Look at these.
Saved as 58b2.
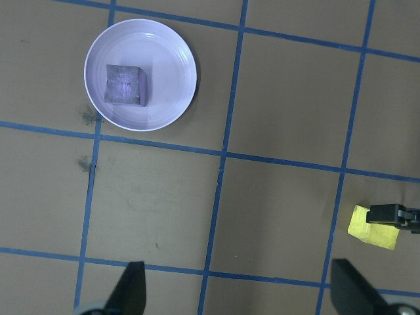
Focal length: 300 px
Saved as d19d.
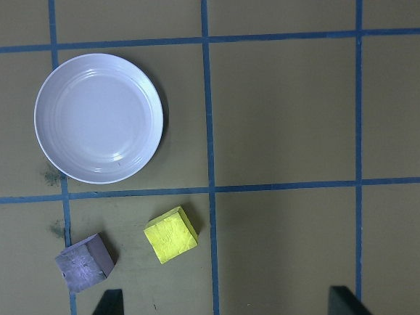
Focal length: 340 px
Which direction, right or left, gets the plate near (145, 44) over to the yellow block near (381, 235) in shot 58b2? Right
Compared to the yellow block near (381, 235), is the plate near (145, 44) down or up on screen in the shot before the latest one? Up
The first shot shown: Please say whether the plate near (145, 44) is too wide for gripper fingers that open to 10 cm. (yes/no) Yes
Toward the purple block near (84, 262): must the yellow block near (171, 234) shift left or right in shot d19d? Left
